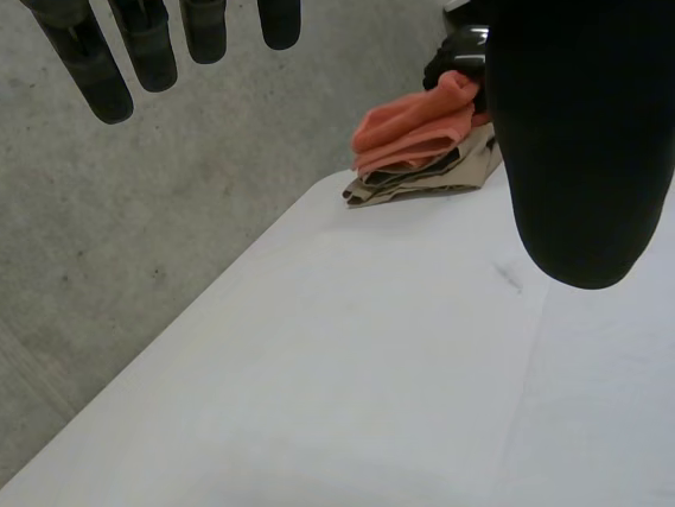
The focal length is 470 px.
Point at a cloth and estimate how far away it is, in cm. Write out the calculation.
Location: (415, 130)
Edge pixels: (354, 160), (474, 99)
Span in the image = sqrt((474 - 354)^2 + (160 - 99)^2) = 135 px
Actual span ≈ 19.2 cm
Depth = focal length * actual span / span in the image = 470 * 19.2 / 135 = 66.8 cm
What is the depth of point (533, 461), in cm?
25.8
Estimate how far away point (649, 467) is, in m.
0.227
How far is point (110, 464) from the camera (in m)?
0.467
